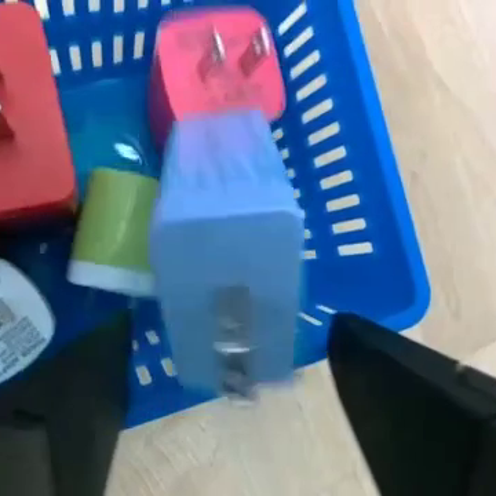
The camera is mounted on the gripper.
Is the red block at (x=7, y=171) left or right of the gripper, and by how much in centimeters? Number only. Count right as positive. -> -4.9
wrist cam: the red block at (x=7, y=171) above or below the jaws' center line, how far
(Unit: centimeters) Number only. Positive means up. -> +3.8
